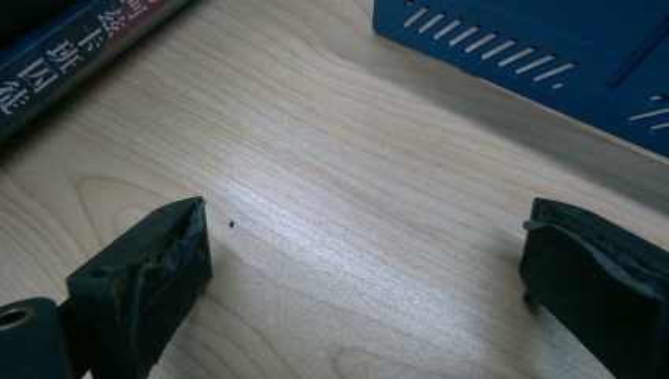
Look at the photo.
Q: Which is at a greater distance from the camera, the surface at column 431, row 97 or the surface at column 347, row 351?
A: The surface at column 431, row 97
Q: Say which is nearer to the lens: the surface at column 76, row 199 or the surface at column 388, row 348.
A: The surface at column 388, row 348
Q: depth check: the surface at column 392, row 253 vs the surface at column 168, row 30, which is farther
A: The surface at column 168, row 30
Q: Check whether the distance from the camera to the surface at column 627, row 326 exceeds 14 cm.
A: No
